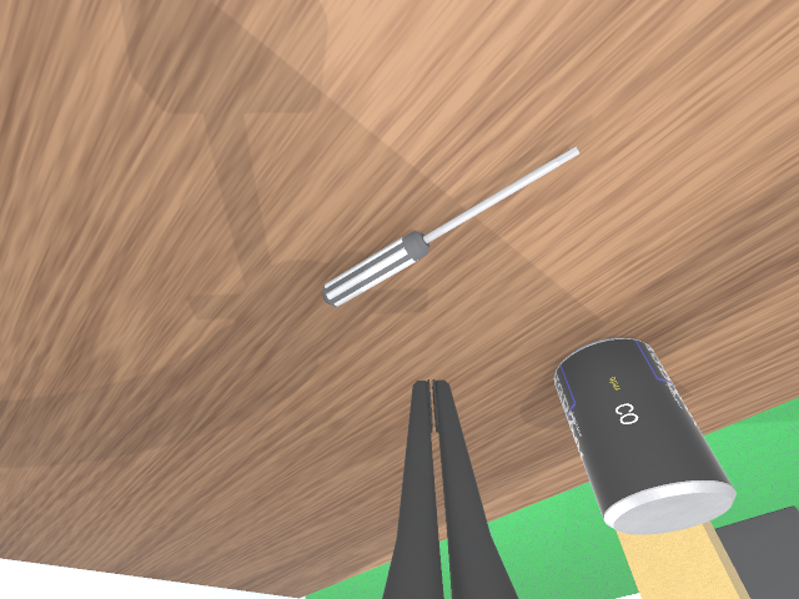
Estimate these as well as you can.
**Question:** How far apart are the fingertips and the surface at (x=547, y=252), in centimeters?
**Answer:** 15.6 cm

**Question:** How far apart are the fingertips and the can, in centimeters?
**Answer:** 19.2 cm

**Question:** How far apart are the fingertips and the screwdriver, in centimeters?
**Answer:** 11.2 cm

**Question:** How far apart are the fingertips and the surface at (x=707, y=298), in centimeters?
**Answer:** 25.3 cm

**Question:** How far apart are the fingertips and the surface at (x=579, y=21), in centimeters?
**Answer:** 15.5 cm

